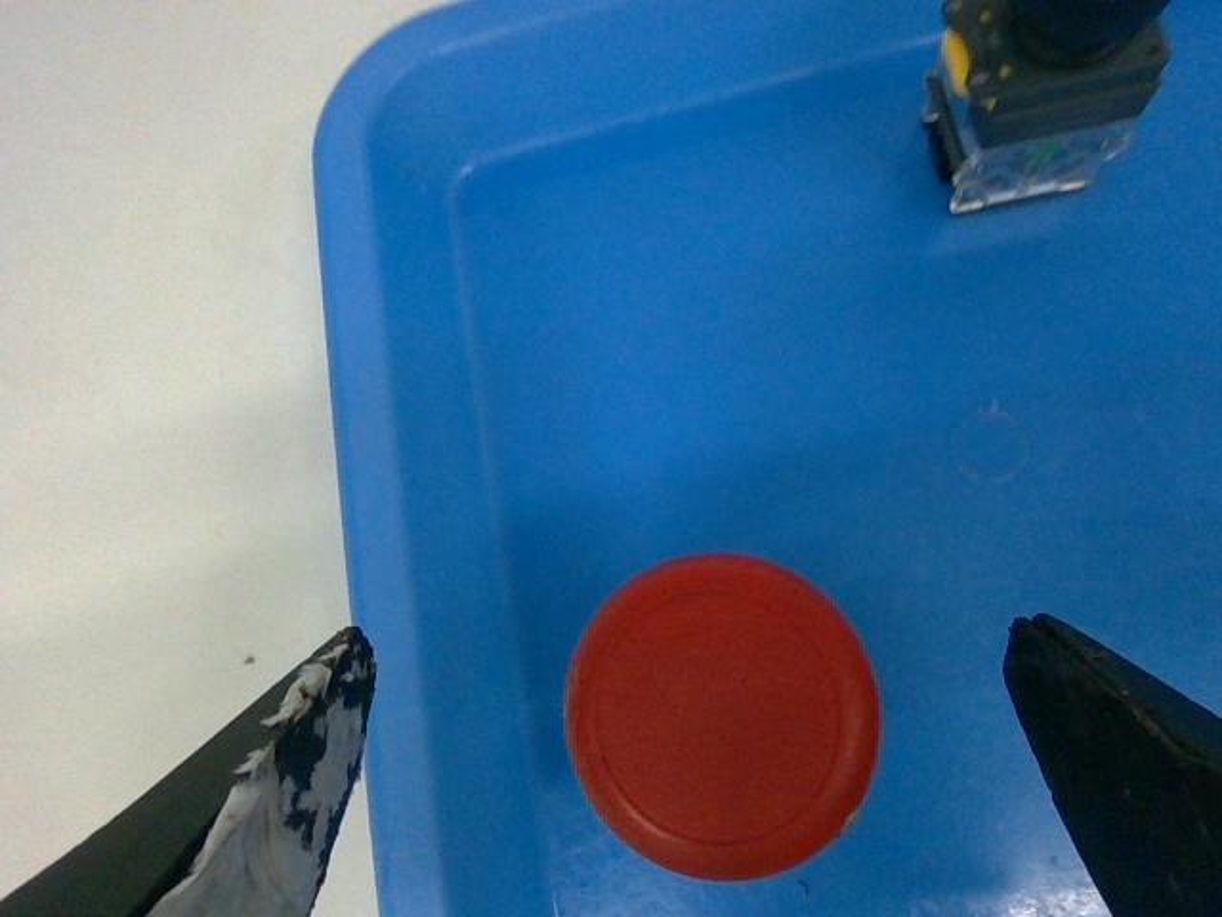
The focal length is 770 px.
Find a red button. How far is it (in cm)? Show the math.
Location: (720, 713)
Opposite edges: (566, 718), (881, 718)
Apparent size = 881 − 566 = 315 px
Actual size ≈ 3.7 cm
Depth = focal length × actual size ÷ apparent size = 770 × 3.7 ÷ 315 = 9.0 cm
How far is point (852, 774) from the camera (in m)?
0.09
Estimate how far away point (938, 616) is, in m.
0.16
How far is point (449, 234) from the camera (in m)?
0.19
